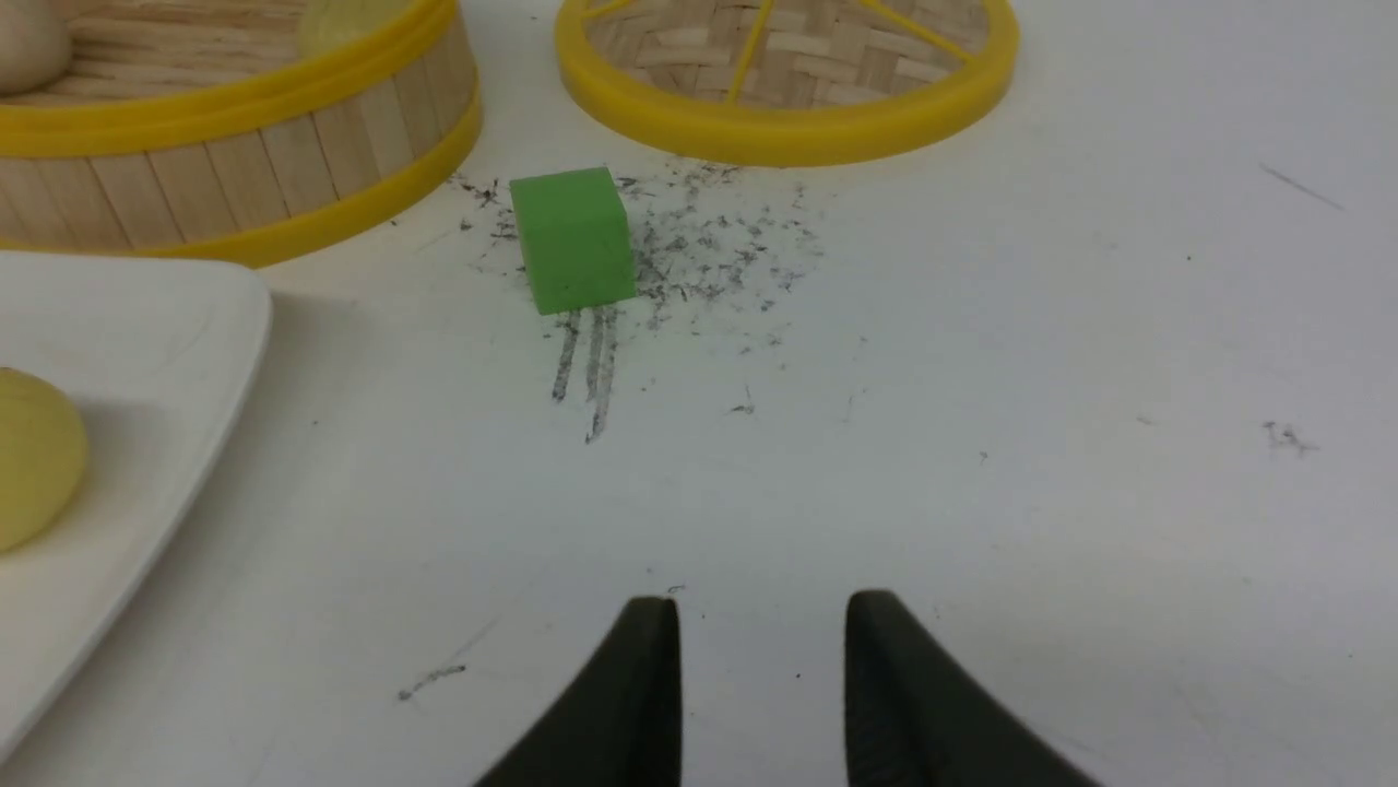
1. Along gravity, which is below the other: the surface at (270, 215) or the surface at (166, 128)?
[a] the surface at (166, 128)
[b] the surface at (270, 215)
b
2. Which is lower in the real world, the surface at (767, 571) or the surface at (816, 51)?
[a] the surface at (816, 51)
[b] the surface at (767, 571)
b
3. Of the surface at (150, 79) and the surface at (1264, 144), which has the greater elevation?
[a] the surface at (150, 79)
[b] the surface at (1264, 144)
a
